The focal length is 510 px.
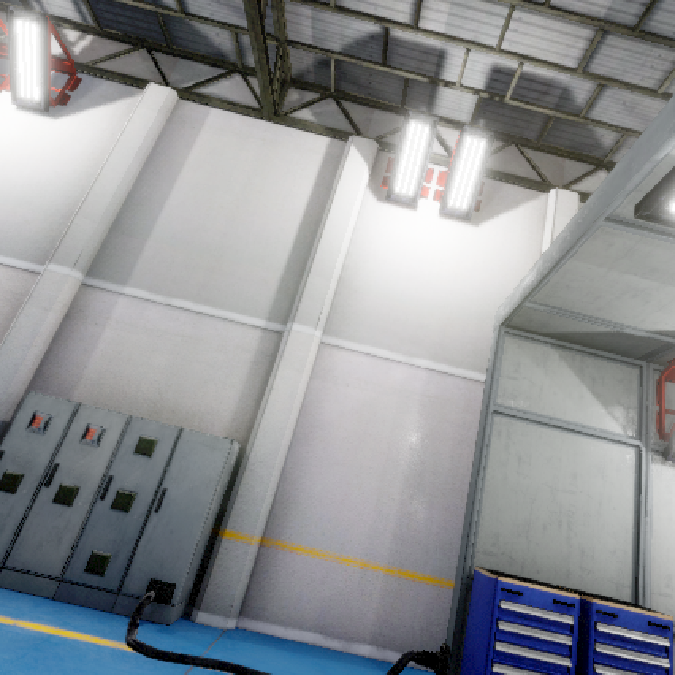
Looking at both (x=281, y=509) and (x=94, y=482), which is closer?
(x=94, y=482)

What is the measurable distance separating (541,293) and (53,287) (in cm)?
723

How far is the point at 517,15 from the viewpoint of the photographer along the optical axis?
7253 millimetres

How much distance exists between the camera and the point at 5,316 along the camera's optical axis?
27.9ft

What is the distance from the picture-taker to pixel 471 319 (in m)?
8.46

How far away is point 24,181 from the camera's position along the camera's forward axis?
30.3ft

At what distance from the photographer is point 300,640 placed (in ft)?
23.4

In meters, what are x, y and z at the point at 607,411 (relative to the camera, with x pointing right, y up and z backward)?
(3.38, -0.91, -6.02)

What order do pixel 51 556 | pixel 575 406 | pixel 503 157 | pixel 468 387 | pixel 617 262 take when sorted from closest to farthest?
pixel 617 262 → pixel 575 406 → pixel 51 556 → pixel 468 387 → pixel 503 157

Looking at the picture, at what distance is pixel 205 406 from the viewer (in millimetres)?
8064

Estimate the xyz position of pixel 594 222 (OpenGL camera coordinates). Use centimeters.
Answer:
(211, 94, -384)

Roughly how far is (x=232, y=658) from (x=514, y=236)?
7.47 m

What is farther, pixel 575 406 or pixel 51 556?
pixel 51 556

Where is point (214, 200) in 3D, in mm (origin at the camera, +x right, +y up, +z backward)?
(-2113, 2462, -9142)

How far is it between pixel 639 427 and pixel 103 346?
304 inches

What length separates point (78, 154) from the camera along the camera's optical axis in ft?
30.9

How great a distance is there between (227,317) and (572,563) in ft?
19.6

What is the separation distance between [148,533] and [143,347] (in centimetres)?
276

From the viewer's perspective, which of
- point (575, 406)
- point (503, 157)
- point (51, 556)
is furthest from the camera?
point (503, 157)

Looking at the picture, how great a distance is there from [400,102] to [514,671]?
923cm

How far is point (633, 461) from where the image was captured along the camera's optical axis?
5.84 meters

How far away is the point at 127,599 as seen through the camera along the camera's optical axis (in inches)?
266

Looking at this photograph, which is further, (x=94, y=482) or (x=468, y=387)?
(x=468, y=387)
